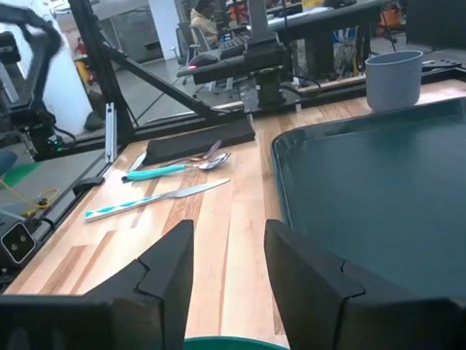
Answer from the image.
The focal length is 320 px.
Suppose the handle located at [111, 210] gets nudged to the right in the picture; would it end up more centred?
A: yes B: no
A
Which way should I slide the picture under the crop box to centre the tray located at [393, 176], left or right?
A: right B: left
B
Would panning the wrist camera slightly right bring the handle located at [111, 210] nearer the image centre?
A: yes B: no
B
